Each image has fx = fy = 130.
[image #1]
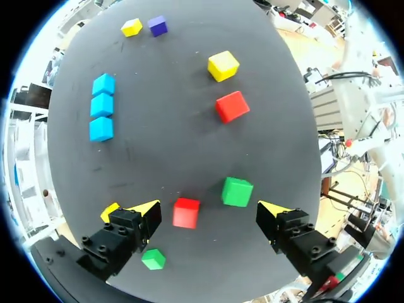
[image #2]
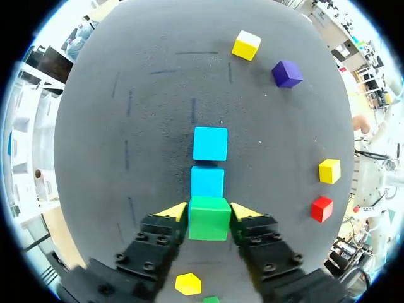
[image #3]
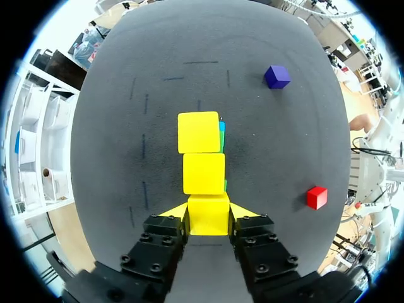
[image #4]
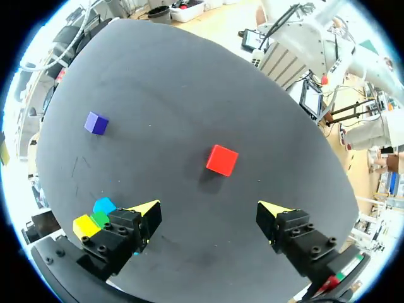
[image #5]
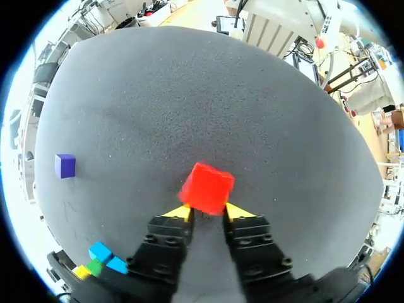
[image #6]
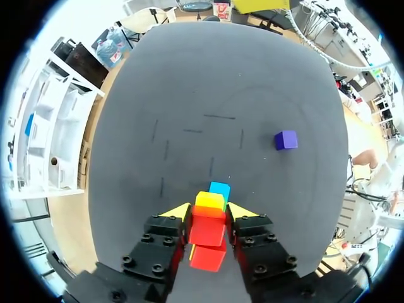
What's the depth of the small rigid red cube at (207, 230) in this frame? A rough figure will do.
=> I'd say 0.10 m.
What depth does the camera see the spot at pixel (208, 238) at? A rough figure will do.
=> Close to 0.10 m.
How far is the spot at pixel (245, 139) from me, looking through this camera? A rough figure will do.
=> Roughly 0.23 m from the viewpoint.
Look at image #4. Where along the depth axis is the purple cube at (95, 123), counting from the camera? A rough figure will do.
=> Looks like 0.15 m.
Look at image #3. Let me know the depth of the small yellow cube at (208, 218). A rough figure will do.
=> 0.09 m.
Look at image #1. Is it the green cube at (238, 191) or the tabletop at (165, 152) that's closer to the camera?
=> The green cube is nearer.
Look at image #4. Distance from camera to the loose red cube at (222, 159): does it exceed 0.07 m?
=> yes
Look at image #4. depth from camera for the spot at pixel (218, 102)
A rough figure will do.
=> I'd estimate 0.19 m.
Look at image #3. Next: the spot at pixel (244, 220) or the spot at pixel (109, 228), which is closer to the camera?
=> The spot at pixel (244, 220), by the look of it.
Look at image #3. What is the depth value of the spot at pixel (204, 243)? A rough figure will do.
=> I'd say 0.18 m.
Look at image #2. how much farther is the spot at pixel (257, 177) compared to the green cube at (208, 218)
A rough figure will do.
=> Looks like 0.06 m.
